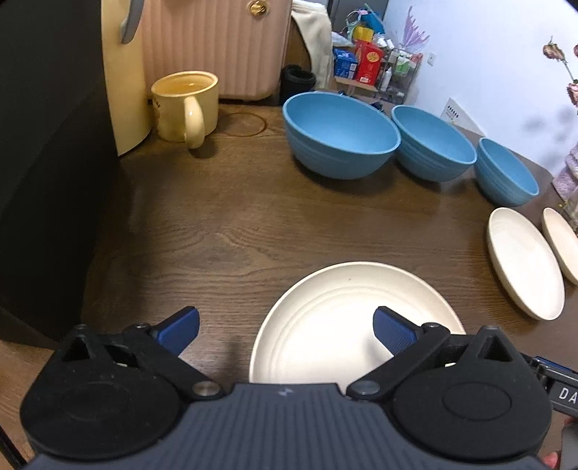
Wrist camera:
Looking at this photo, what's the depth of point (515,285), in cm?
28.0 centimeters.
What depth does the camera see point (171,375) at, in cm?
6.2 centimeters.
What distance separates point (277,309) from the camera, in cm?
19.6 centimeters.
